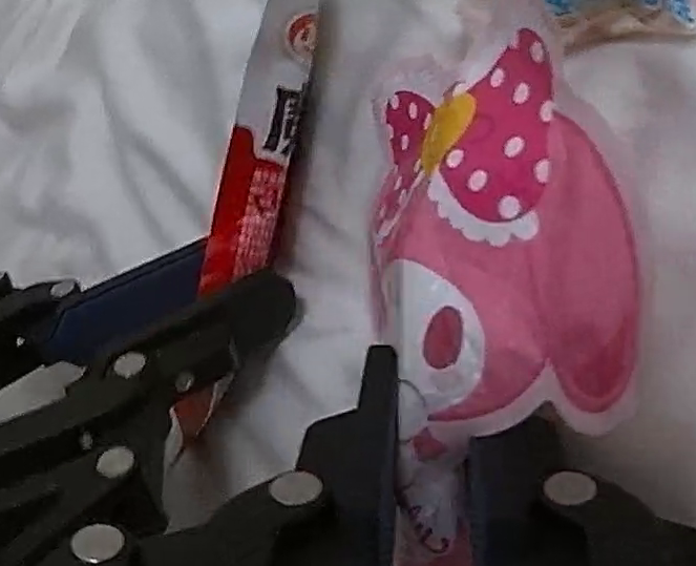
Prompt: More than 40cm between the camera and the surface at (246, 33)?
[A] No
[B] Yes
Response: [A]

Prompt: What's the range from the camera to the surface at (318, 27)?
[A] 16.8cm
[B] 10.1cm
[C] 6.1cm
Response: [A]

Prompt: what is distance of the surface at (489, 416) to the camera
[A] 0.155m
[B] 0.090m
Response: [B]

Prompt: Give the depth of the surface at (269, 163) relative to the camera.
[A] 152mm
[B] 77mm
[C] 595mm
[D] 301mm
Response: [A]

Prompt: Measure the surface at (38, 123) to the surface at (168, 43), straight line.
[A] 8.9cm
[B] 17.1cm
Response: [A]

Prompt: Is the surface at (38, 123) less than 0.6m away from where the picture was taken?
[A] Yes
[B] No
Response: [A]

